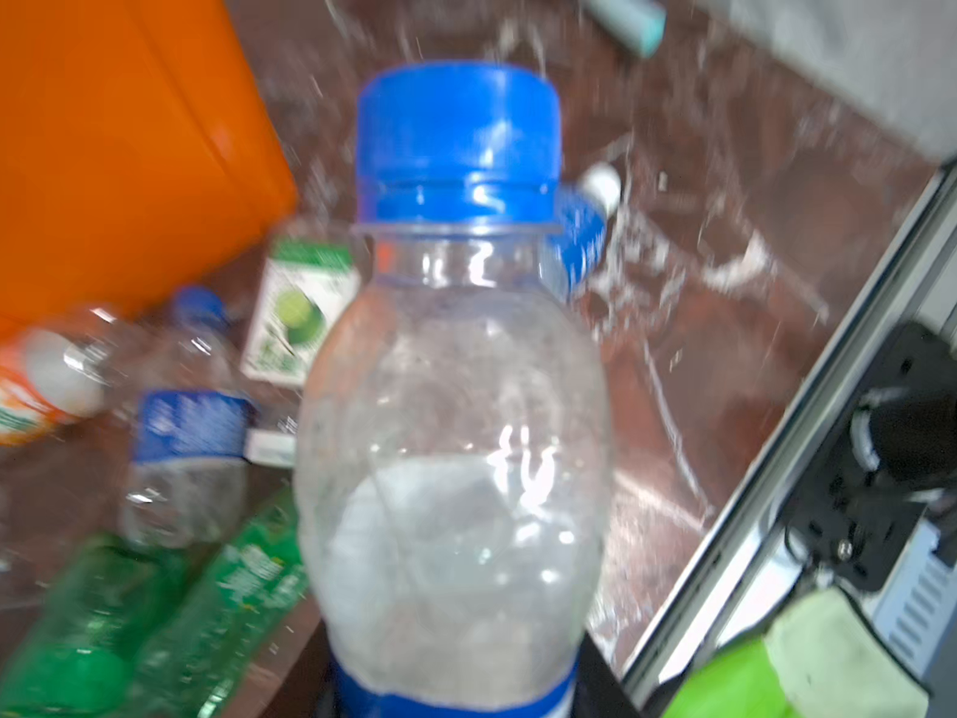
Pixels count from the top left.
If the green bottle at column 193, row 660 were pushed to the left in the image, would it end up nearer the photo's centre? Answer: No.
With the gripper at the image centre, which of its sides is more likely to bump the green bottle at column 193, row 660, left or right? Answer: Left.
